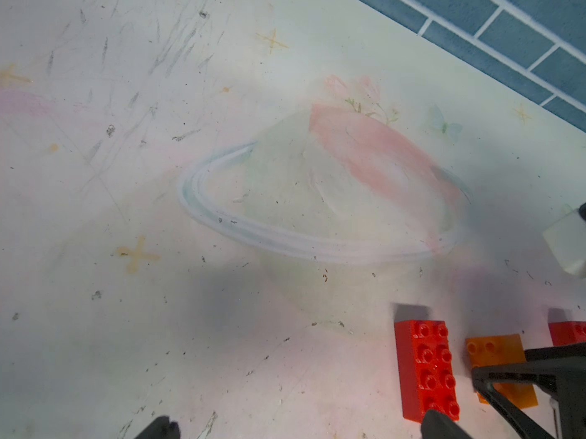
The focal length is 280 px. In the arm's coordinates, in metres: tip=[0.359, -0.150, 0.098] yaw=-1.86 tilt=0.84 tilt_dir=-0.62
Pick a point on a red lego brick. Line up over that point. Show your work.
Red lego brick: at (423, 345)
Spot straight below the gripper: (251, 391)
Offset right in the image ≈ 0.115 m
Offset up in the image ≈ 0.026 m
Image right, in the arm's axes = (cos(yaw), sin(yaw)) = (cos(-1.86), sin(-1.86)) = (-0.285, -0.958)
Image up, in the arm's axes = (-sin(yaw), cos(yaw)) = (0.958, -0.285)
Move = offset right × image right + offset up × image up = 0.115 × (-0.285, -0.958) + 0.026 × (0.958, -0.285) = (-0.008, -0.118) m
Goal = tip + move = (0.359, -0.150) + (-0.008, -0.118) = (0.351, -0.268) m
Distance to move = √((-0.008)² + (-0.118)²) = 0.118 m
Lined up to begin with (within 0.02 m)? 0.118 ≥ 0.02, so no
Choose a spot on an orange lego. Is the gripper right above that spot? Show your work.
Orange lego: at (492, 350)
Spot straight below the gripper: (251, 391)
Offset right in the image ≈ 0.181 m
Offset up in the image ≈ 0.023 m
Image right, in the arm's axes = (cos(yaw), sin(yaw)) = (cos(-1.86), sin(-1.86)) = (-0.285, -0.958)
Image up, in the arm's axes = (-sin(yaw), cos(yaw)) = (0.958, -0.285)
Move = offset right × image right + offset up × image up = 0.181 × (-0.285, -0.958) + 0.023 × (0.958, -0.285) = (-0.030, -0.180) m
Goal = tip + move = (0.359, -0.150) + (-0.030, -0.180) = (0.329, -0.330) m
Distance to move = √((-0.030)² + (-0.180)²) = 0.182 m
Lined up (within 0.02 m)? 0.182 ≥ 0.02, so no
